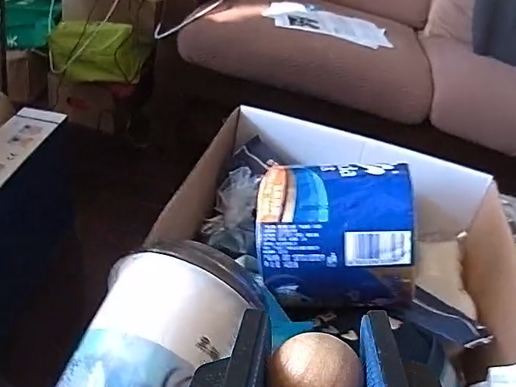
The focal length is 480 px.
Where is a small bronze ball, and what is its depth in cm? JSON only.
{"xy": [315, 379], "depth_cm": 9.9}
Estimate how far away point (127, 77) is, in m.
1.130
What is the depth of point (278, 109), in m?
1.087
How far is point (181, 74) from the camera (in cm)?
109.0
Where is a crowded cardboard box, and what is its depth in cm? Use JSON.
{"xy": [494, 200], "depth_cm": 40.3}
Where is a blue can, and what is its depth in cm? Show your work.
Position in the image: (337, 235)
Endpoints: (256, 239), (414, 232)
Apparent span = sqrt((414 - 256)^2 + (239 - 232)^2) = 158 px
Actual span: about 9.7 cm
Depth = focal length * actual span / apparent span = 480 * 9.7 / 158 = 29.5 cm
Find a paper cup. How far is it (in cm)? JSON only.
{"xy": [149, 332], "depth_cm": 16.4}
